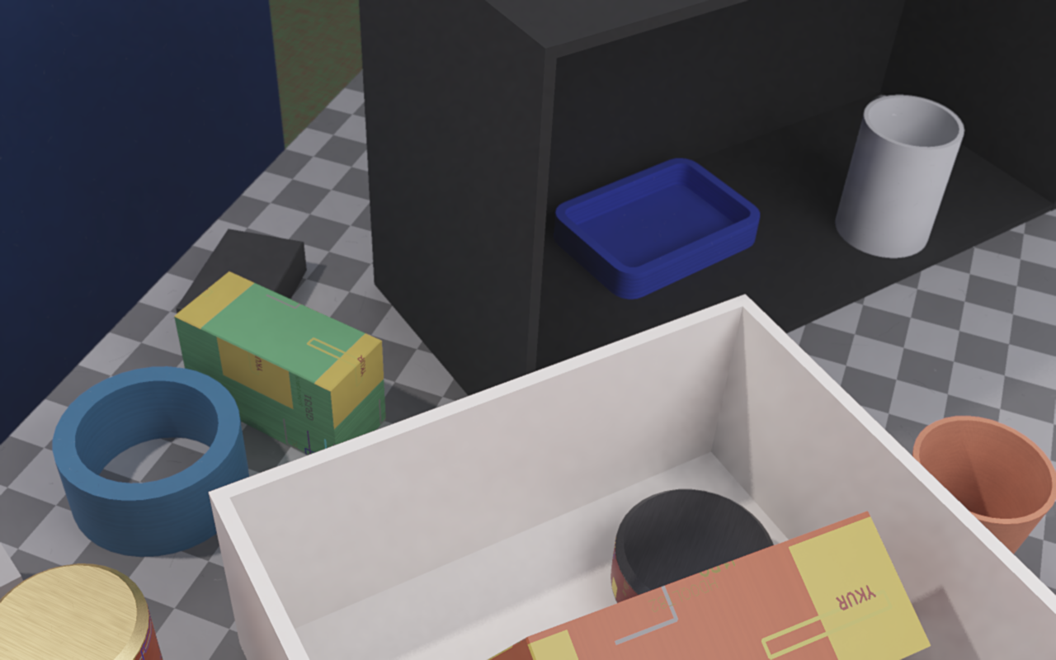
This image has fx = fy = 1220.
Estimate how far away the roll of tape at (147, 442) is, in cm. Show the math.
Actual span ≈ 10.9 cm
Opposite edges: (130, 370), (175, 552)
Apparent span = √((175 - 130)² + (552 - 370)²) = 187 px
Depth = focal length · actual span / apparent span = 1220 · 10.9 / 187 = 71.1 cm
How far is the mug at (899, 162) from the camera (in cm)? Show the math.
Actual span ≈ 11.4 cm
Opposite edges: (870, 253), (921, 98)
Apparent span = √((921 - 870)² + (253 - 98)²) = 163 px
Depth = focal length · actual span / apparent span = 1220 · 11.4 / 163 = 85.3 cm
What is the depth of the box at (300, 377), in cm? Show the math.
Actual span ≈ 13.4 cm
Opposite edges: (175, 320), (384, 416)
Apparent span = √((384 - 175)² + (416 - 320)²) = 230 px
Depth = focal length · actual span / apparent span = 1220 · 13.4 / 230 = 71.1 cm
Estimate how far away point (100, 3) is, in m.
1.040
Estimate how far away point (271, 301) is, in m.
0.721
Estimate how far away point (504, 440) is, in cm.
62.3
